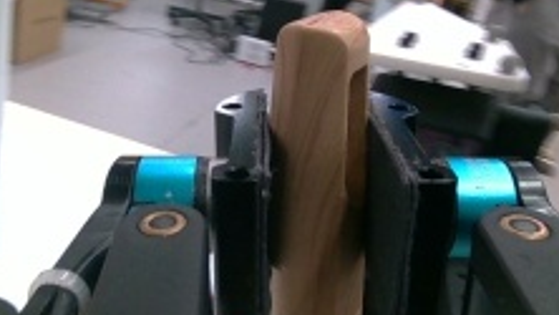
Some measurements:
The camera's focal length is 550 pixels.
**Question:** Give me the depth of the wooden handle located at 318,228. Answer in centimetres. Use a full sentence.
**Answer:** The wooden handle located at 318,228 lies at roughly 9.3 cm from the camera.

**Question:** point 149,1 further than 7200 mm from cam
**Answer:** no

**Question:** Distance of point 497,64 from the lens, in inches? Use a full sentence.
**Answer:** The camera is separated from point 497,64 by 6.3 in.

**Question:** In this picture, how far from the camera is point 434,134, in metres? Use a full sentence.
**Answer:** In this image, the depth of point 434,134 is roughly 0.167 m.

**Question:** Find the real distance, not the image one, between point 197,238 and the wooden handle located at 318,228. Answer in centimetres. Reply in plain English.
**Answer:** Straight-line distance, point 197,238 to the wooden handle located at 318,228: 2.9 cm.

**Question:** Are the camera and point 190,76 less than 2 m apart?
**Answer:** no

